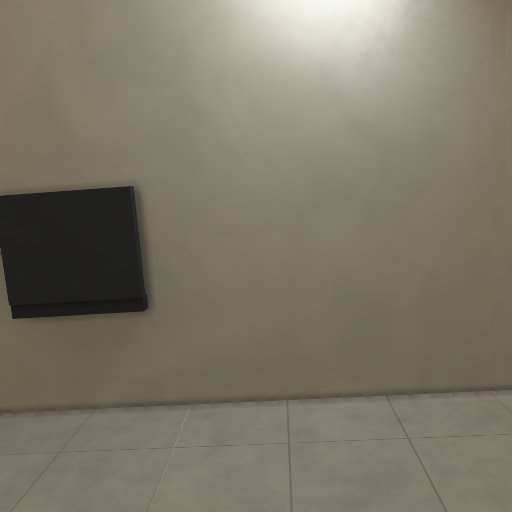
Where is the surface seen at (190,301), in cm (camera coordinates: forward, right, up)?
(195.7, -27.5, -19.1)

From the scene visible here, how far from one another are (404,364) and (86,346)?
1.35 meters

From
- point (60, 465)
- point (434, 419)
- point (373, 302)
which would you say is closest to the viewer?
point (60, 465)

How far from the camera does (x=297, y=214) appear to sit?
188.3 cm

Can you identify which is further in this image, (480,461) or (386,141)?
(386,141)

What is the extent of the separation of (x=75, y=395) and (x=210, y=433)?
0.68 metres

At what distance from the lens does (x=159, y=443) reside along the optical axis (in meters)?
1.72

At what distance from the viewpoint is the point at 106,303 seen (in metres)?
1.91

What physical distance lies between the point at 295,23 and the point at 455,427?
1.61 m

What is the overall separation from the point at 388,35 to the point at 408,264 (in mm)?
888

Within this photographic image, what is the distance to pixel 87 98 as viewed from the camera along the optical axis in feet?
6.09

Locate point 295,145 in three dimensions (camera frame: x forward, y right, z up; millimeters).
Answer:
(1845, 156, 437)

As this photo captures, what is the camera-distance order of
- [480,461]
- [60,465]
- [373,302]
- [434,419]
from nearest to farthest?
[480,461]
[60,465]
[434,419]
[373,302]

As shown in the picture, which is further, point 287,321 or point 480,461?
point 287,321

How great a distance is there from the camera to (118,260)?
1874 mm

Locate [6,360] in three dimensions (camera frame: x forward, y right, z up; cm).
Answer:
(203.5, -108.9, -45.6)

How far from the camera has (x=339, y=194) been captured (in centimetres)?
186.4

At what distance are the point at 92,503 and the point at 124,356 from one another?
68.1cm

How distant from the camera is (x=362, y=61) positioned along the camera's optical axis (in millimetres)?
1788

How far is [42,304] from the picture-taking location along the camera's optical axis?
1.93 metres

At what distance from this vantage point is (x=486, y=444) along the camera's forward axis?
156.6 centimetres

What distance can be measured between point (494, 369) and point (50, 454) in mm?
1774

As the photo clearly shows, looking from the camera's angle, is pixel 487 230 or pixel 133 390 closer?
pixel 487 230
